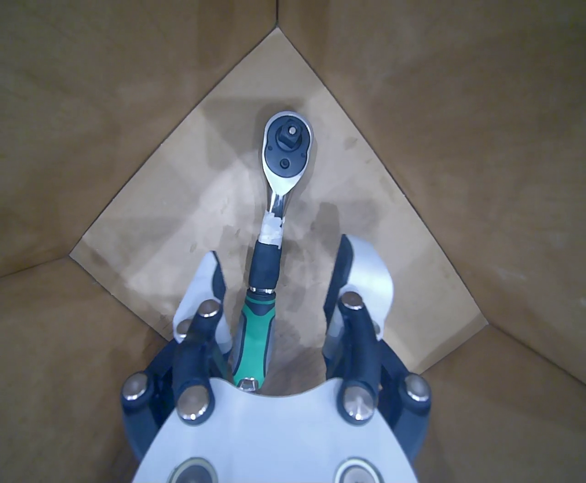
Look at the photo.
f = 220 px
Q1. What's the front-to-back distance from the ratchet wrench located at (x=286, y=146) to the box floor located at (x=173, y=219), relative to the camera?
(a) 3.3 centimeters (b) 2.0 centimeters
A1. a

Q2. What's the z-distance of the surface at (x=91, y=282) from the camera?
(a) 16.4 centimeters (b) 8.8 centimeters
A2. a

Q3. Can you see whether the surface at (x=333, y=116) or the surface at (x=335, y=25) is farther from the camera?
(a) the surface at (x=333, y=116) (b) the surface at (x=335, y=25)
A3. a

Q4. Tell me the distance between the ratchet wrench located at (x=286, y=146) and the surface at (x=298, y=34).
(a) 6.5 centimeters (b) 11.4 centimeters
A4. a

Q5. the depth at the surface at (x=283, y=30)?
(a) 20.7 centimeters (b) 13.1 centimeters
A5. b

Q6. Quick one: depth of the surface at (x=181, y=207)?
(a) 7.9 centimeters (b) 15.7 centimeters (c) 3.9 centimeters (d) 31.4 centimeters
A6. b

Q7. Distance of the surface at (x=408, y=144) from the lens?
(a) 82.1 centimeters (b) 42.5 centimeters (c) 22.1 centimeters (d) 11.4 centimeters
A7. d

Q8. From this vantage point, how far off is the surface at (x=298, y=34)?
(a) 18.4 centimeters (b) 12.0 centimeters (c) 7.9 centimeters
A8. b

